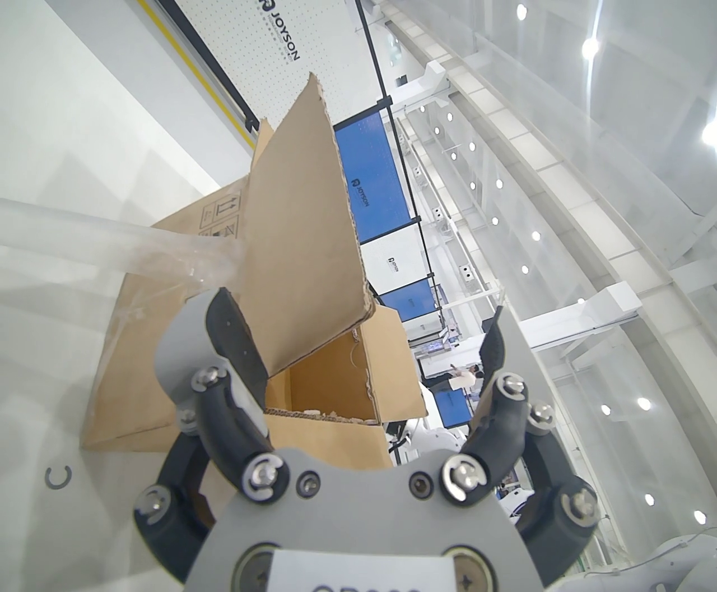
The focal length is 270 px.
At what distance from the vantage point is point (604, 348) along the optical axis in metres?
4.622

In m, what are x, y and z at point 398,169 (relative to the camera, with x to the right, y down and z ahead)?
(0.344, -1.301, 2.715)

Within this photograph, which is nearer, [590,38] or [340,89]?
[340,89]

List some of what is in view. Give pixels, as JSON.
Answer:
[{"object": "small C-shaped ring", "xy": [58, 476]}]

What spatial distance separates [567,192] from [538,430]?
19.361 ft

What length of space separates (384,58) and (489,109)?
122.28 inches

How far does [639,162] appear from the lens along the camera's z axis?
3550mm

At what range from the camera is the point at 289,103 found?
6.662 feet

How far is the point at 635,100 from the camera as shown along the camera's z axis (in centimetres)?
326.3

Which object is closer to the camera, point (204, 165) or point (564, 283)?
point (204, 165)

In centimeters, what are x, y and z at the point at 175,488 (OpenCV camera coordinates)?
(-5.1, 5.2, 6.8)

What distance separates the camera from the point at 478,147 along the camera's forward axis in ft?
20.529

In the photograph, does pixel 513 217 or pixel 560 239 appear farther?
pixel 513 217

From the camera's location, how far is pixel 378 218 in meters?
3.194

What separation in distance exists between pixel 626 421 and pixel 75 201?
6.896m

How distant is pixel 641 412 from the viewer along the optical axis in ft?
13.450

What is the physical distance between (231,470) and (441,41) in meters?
9.044

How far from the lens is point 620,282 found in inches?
147.18
